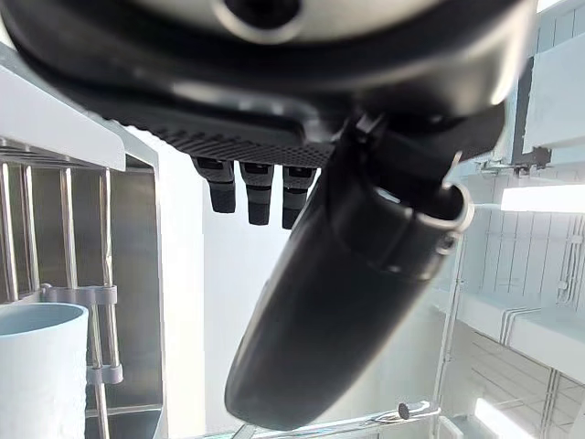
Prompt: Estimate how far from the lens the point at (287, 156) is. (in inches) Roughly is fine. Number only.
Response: 3

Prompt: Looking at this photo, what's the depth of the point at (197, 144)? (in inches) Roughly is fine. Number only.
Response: 3

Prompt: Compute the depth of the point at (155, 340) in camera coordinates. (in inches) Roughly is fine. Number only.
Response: 19

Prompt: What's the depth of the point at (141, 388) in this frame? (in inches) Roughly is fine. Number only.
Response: 18

